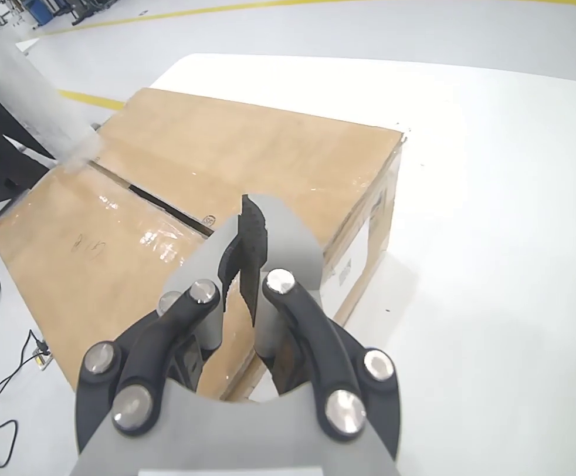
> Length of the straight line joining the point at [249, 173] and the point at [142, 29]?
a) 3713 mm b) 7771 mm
a
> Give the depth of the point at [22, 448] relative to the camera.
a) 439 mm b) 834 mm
b
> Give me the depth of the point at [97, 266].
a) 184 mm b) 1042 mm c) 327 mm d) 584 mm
a
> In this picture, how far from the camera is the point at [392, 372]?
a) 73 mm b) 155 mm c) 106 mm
a
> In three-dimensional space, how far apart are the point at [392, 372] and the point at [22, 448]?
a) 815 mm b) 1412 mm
b
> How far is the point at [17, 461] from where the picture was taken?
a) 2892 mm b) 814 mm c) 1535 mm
b
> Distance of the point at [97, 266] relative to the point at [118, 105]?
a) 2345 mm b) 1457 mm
a
